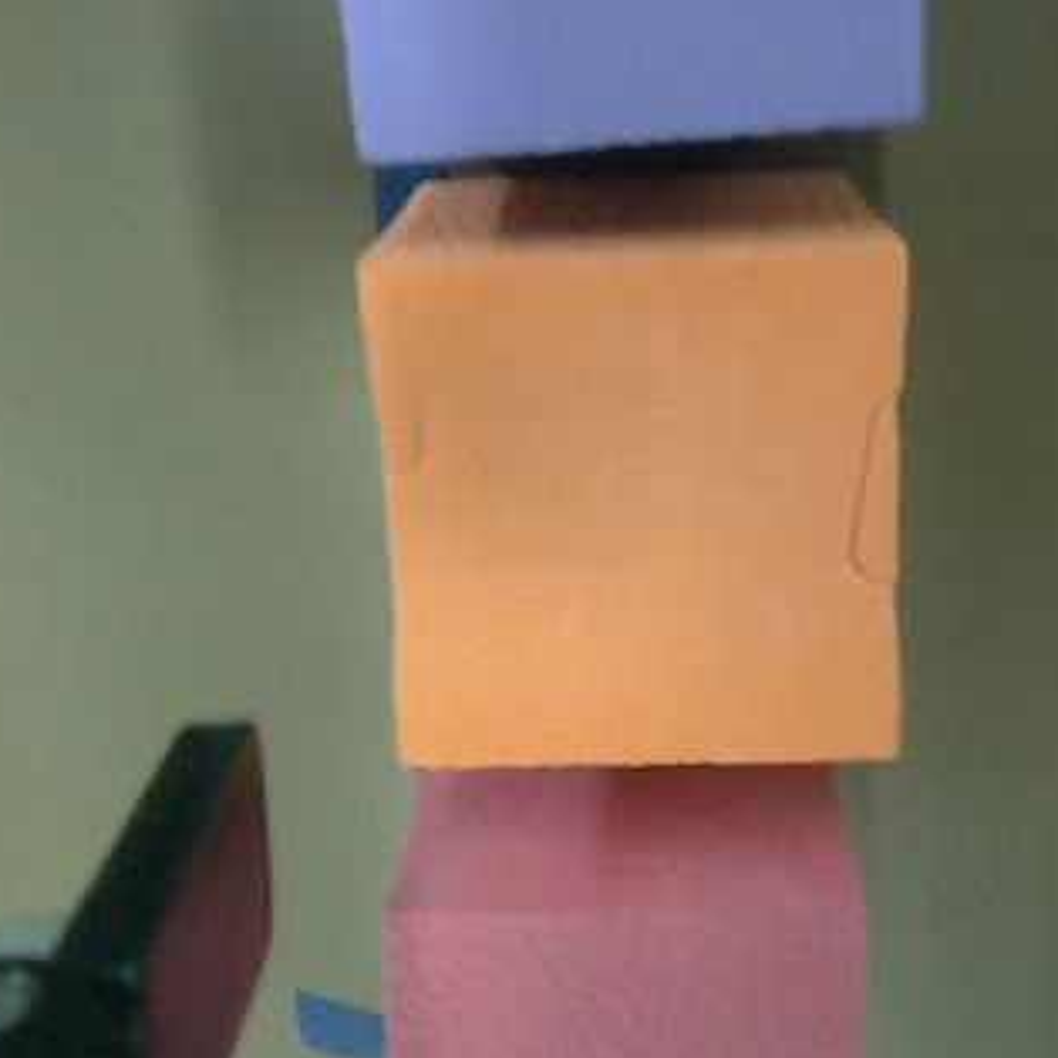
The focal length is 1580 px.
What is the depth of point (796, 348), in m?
0.167
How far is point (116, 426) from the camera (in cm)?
23.7
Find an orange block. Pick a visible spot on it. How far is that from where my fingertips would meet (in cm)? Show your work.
Where the fingertips would meet: pixel (737, 744), depth: about 15.9 cm
Orange block: pixel (638, 375), depth: about 16.8 cm
Forward = object depth - fingertip depth = 16.8 - 15.9 = 0.9 cm
Right of the fingertips: about -1.0 cm
Down from the fingertips: about -3.7 cm
Distance = sqrt(forward^2 + right^2 + down^2) = sqrt(0.9^2 + (-1.0)^2 + (-3.7)^2) = 3.9 cm
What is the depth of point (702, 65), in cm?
16.1
